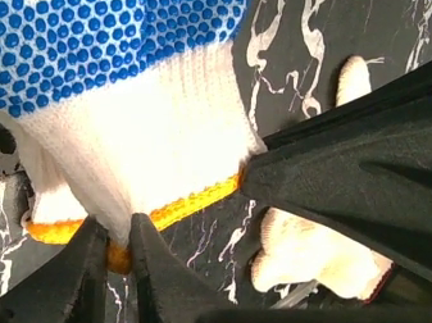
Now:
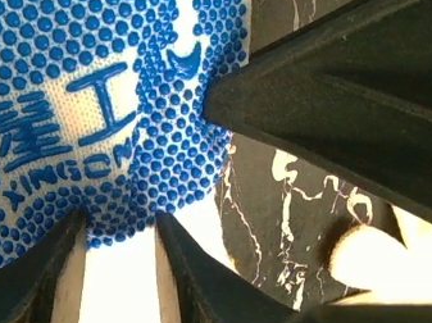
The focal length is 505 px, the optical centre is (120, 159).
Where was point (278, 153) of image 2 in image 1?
[253, 38]
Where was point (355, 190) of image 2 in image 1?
[310, 92]
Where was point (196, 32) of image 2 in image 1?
out of view
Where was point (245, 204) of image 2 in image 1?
hidden
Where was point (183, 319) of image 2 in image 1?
on the gripper
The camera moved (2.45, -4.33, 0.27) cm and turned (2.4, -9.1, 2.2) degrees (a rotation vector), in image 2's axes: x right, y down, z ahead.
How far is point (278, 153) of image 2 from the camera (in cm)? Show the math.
In image 1: (253, 38)
Lens distortion: small
With the camera's turn undone = (253, 38) rotated by (-2.4, 9.1, -2.2) degrees = (337, 47)
Shift in y = 47 - 153 = -106 px
Pixels from centre = 47 - 159 = -112 px
Depth = (focal length * move down - pixels from centre * move ahead) / shift = (505 * (-4.33) - (-112) * 0.27) / (-106) = (-2186.65 - (-30.24)) / (-106) = -2156.41 / (-106) = 20.3 cm
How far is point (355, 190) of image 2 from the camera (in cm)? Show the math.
In image 1: (310, 92)
Lens distortion: small
With the camera's turn undone = (310, 92) rotated by (-2.4, 9.1, -2.2) degrees = (404, 100)
Shift in y = 100 - 190 = -90 px
Pixels from centre = 100 - 159 = -59 px
Depth = (focal length * move down - pixels from centre * move ahead) / shift = (505 * (-4.33) - (-59) * 0.27) / (-90) = (-2186.65 - (-15.93)) / (-90) = -2170.72 / (-90) = 24.1 cm
